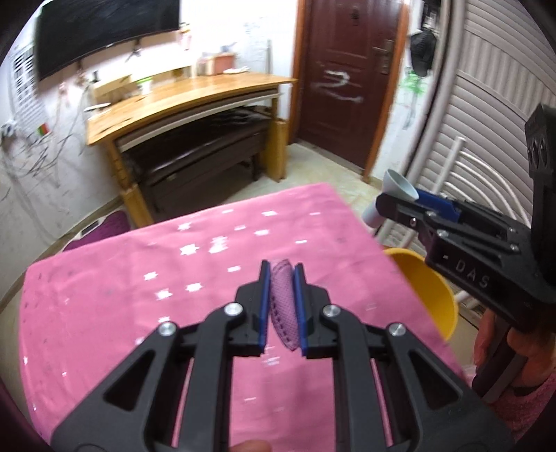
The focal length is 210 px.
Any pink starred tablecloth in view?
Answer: yes
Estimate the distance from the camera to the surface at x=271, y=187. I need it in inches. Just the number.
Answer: 60
